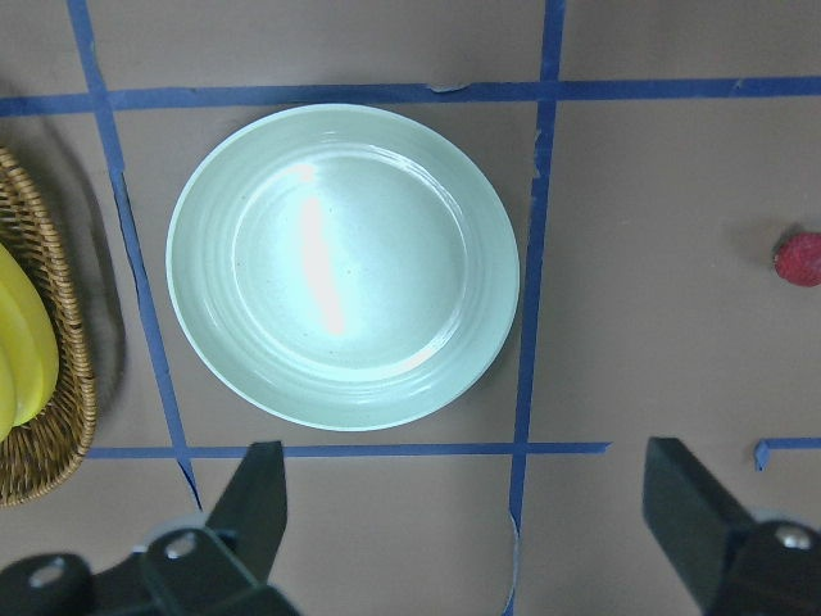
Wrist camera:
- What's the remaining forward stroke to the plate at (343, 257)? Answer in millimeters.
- 197 millimeters
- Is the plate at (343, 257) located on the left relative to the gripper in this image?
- Yep
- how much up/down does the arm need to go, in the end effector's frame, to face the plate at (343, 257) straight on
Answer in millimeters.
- Up: 27 millimeters
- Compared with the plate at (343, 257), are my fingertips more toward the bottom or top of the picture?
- Bottom
